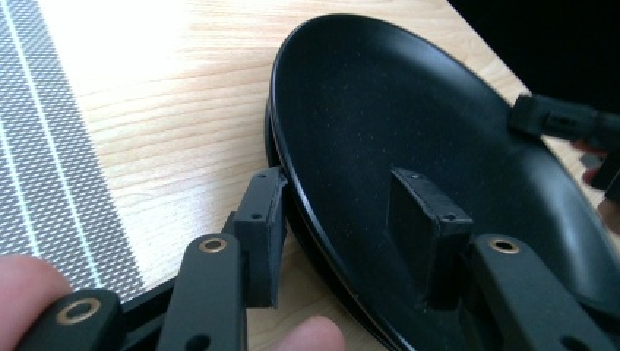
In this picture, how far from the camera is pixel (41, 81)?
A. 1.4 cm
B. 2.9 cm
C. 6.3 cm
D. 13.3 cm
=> D
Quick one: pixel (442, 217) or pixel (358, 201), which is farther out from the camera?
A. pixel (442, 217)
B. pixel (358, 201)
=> B
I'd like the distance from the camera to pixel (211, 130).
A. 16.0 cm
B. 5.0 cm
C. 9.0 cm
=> A
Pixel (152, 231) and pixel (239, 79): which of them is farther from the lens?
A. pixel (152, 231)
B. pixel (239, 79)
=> B
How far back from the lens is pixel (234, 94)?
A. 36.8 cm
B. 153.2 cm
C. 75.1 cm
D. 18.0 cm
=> D
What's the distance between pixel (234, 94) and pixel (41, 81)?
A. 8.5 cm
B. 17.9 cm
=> A
